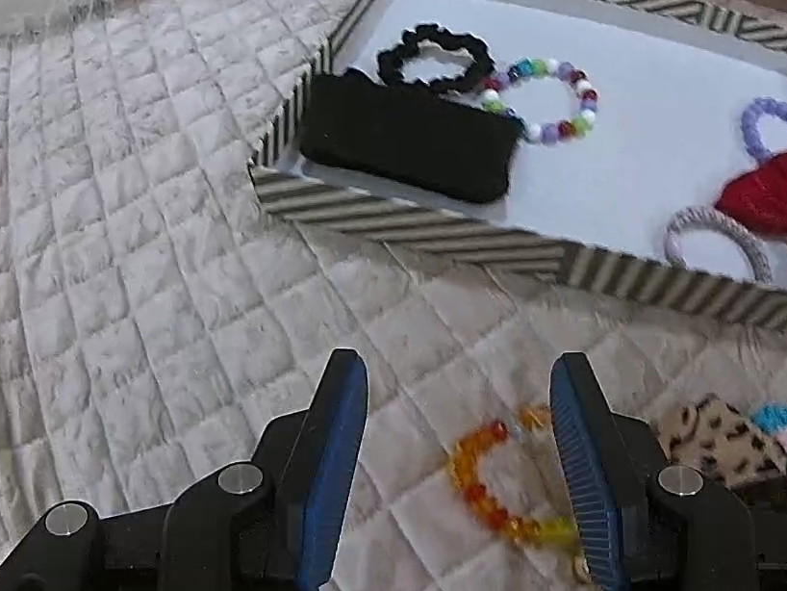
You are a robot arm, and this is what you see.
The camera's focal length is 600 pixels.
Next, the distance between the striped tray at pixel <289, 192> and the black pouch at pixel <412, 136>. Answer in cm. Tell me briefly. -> I get 6.5 cm.
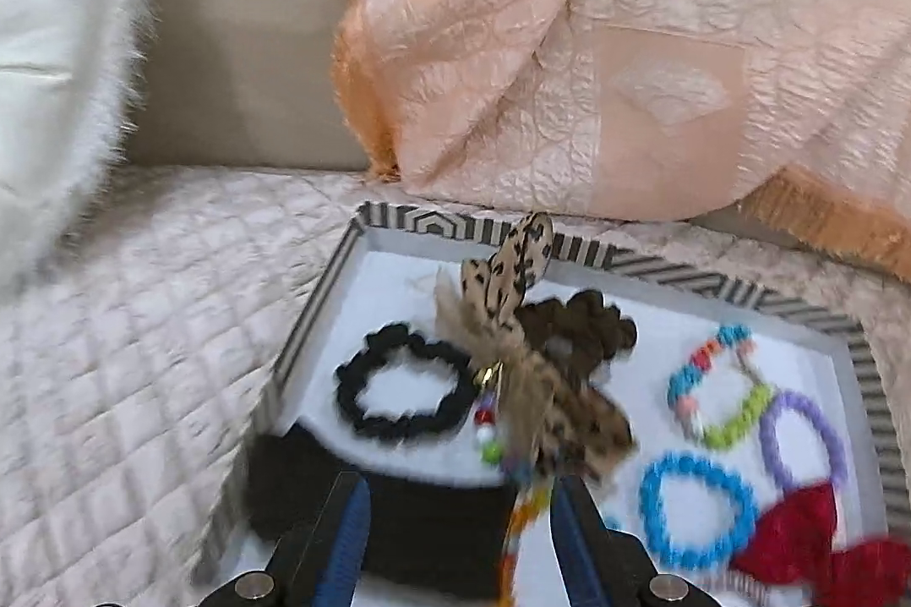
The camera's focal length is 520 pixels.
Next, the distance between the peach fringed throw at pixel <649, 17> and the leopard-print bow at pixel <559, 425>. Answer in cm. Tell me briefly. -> I get 25.8 cm.
